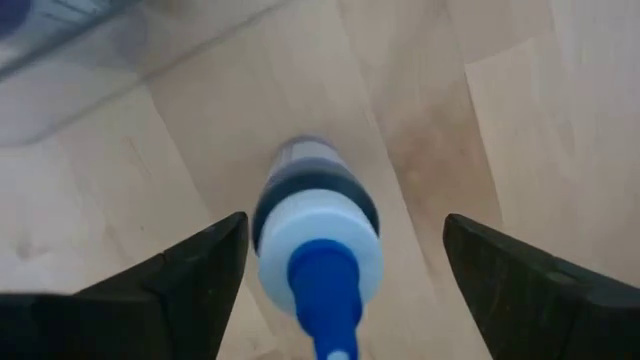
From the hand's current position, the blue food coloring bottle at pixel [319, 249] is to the left.
